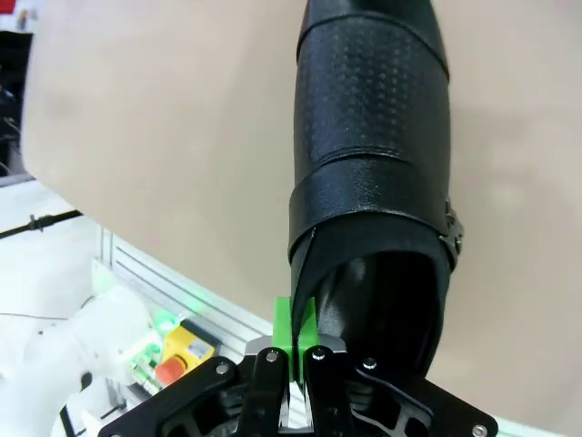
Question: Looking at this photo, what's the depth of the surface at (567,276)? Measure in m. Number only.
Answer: 0.167

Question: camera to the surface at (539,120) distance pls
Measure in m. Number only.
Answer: 0.154

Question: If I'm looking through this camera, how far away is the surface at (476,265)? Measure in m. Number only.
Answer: 0.194

